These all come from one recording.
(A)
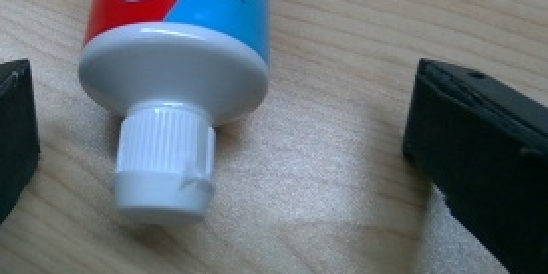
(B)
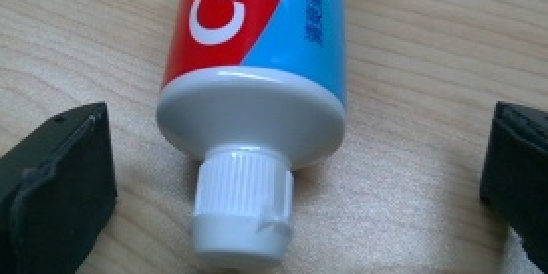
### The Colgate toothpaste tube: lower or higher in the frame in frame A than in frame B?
higher

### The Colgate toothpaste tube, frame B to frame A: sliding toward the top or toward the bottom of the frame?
toward the top

